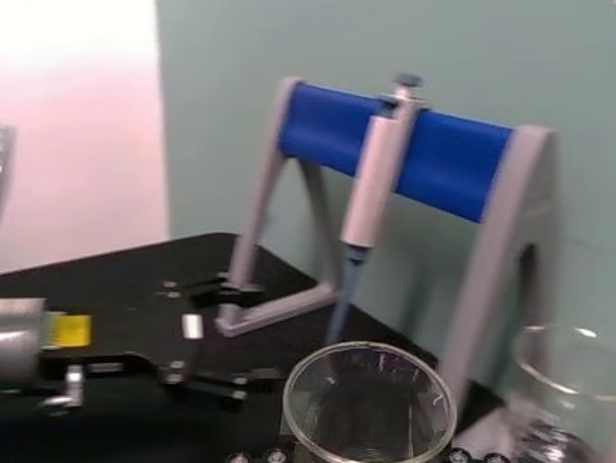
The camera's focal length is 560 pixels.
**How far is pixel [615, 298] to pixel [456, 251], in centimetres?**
Looks like 16.1 centimetres.

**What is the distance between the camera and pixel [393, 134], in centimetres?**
42.1 centimetres from the camera.

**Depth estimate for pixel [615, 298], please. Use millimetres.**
Roughly 422 millimetres.

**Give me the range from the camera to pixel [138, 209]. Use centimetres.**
About 111.6 centimetres from the camera.

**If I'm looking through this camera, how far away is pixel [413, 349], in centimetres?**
60.8 centimetres or so.

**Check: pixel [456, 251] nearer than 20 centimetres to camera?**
no

